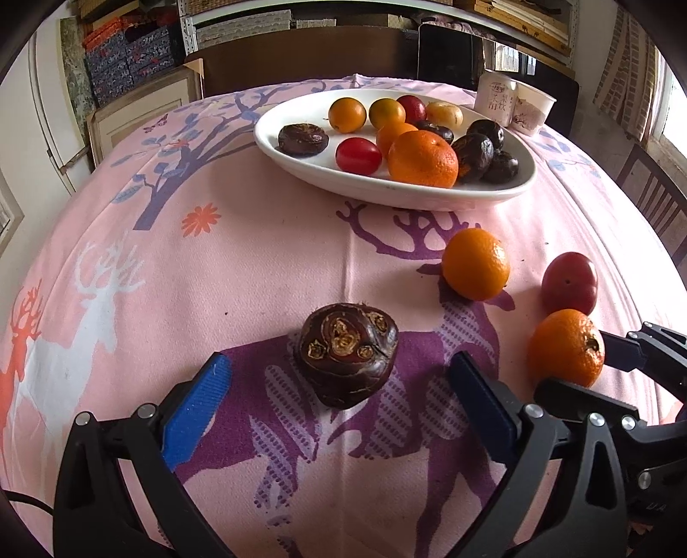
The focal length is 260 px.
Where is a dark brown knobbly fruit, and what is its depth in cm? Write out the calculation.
Position in the image: (347, 345)
Endpoints: (328, 406), (360, 304)
Span in the image = √((360 - 328)² + (406 - 304)²) = 107 px
Physical span ≈ 4.2 cm
Distance = focal length × physical span / span in the image = 260 × 4.2 / 107 = 10.2 cm
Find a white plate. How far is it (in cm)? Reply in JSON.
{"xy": [320, 171], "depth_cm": 13.6}
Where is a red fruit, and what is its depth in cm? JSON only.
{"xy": [563, 276], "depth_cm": 10.6}
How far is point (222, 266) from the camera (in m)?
0.14
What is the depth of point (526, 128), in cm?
29.0
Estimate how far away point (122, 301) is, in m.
0.13
